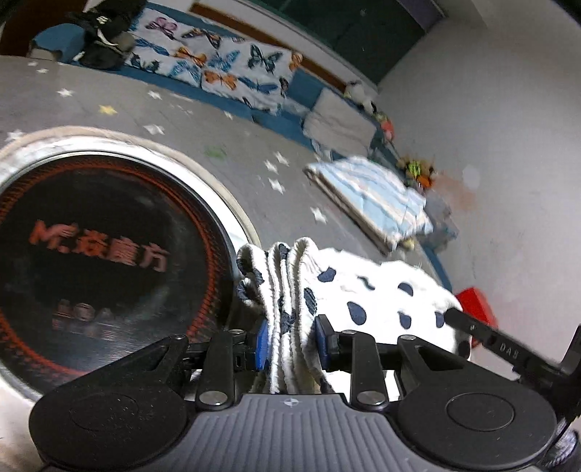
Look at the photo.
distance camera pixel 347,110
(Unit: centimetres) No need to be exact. 182 cm
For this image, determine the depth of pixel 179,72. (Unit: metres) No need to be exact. 1.16 m
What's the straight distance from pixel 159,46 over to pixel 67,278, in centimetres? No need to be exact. 168 cm
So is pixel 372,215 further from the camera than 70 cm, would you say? nope
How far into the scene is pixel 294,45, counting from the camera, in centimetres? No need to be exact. 192 cm
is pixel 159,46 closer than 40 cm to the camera nope
